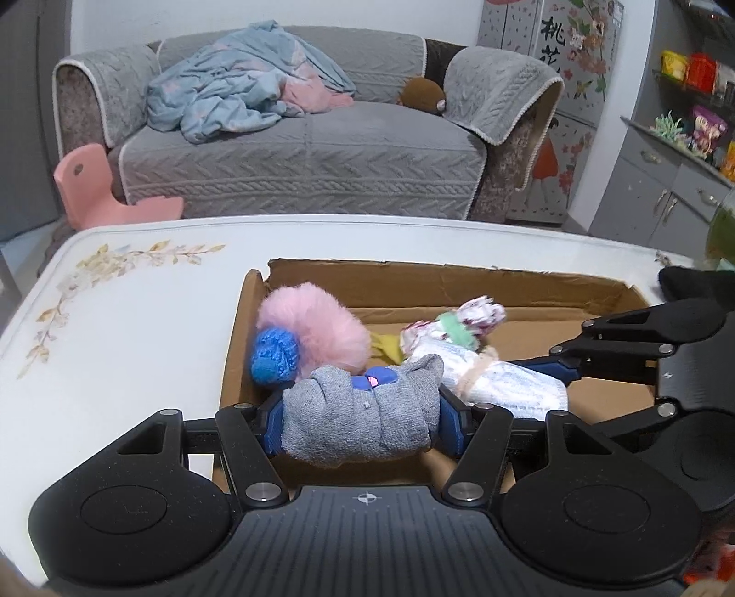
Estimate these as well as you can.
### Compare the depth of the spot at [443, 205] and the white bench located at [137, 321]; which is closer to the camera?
white bench located at [137, 321]

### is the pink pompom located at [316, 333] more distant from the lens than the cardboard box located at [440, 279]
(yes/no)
No

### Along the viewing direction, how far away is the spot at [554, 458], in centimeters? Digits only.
6.6

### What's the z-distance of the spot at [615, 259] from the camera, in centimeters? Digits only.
39.4

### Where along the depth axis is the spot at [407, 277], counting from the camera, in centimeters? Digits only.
22.9

